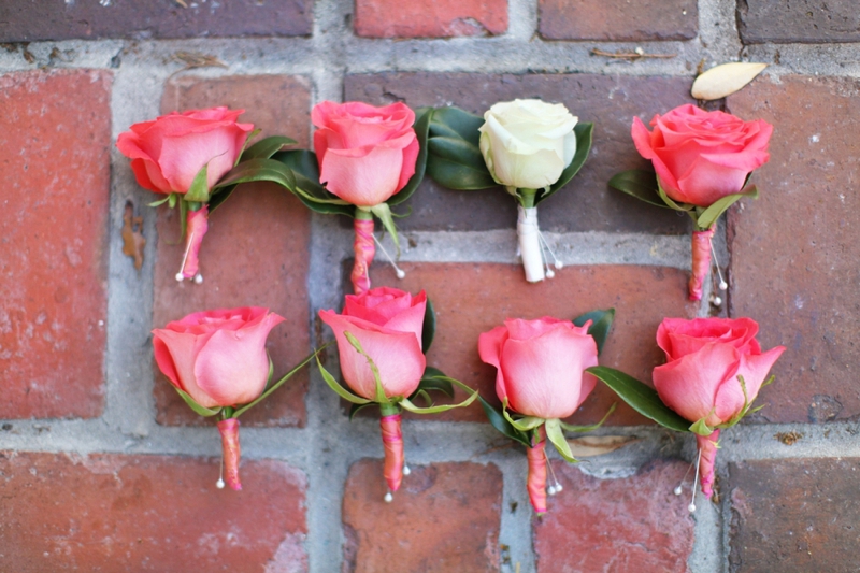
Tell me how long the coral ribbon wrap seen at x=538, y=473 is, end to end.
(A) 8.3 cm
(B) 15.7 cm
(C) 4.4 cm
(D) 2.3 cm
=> (C)
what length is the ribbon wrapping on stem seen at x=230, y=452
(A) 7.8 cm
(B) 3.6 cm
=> (B)
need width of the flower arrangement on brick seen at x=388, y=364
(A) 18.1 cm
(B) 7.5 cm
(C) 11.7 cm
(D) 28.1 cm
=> (B)
